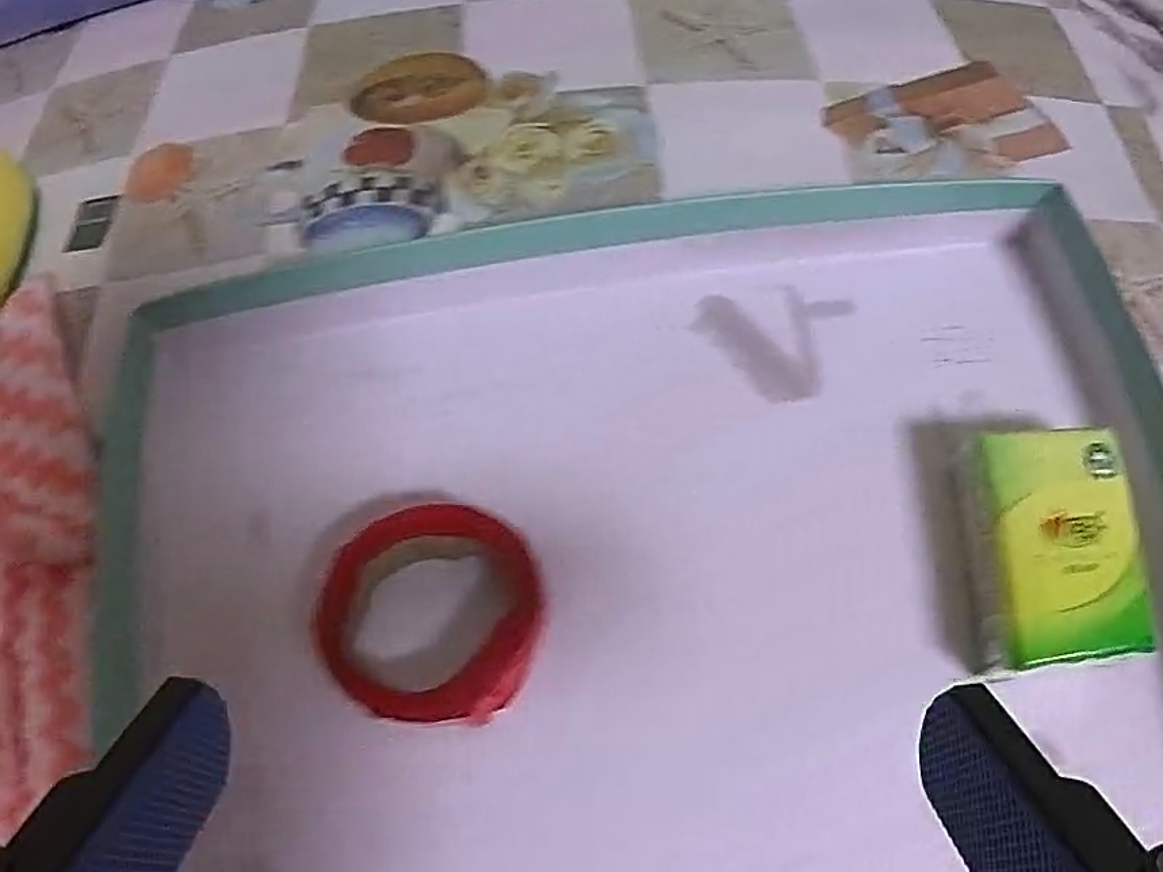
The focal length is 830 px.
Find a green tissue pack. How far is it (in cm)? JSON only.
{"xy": [1060, 565], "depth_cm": 18.0}
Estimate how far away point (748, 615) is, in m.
0.204
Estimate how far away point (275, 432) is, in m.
0.230
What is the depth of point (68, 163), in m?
0.288
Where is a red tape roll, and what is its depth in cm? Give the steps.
Position in the image: (435, 528)
Opposite edges: (426, 722), (430, 504)
Size in the image = sqrt((430 - 426)**2 + (722 - 504)**2) = 218 px
Actual size ~ 5.3 cm
Depth = focal length * actual size / size in the image = 830 * 5.3 / 218 = 20.2 cm
